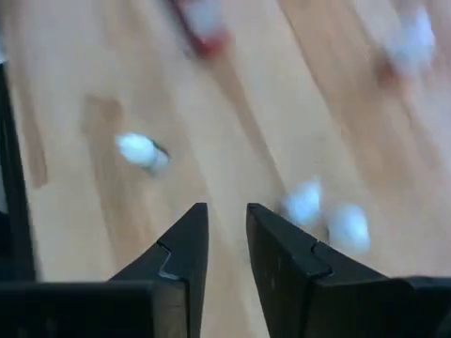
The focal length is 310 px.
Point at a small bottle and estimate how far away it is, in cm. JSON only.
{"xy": [140, 149], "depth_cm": 18.6}
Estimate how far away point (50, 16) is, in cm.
27.2
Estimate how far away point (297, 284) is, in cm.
6.7
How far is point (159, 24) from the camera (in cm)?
23.9
